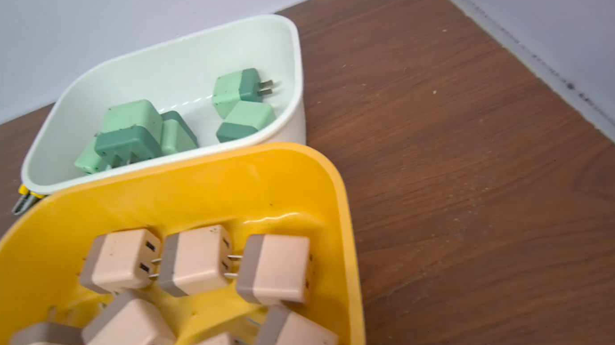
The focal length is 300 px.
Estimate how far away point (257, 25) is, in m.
0.29
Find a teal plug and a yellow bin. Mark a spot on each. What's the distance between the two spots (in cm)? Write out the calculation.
Teal plug: pixel (240, 86), depth ≈ 30.9 cm
Yellow bin: pixel (269, 187), depth ≈ 22.0 cm
Difference in the image plane ≈ 11.2 cm
Depth difference = 30.9 - 22.0 = 8.9 cm
Total distance = √(difference in the image plane² + depth difference²) = √(11.2² + 8.9²) = 14.3 cm
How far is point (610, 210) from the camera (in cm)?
20.3
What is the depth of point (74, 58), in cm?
43.2
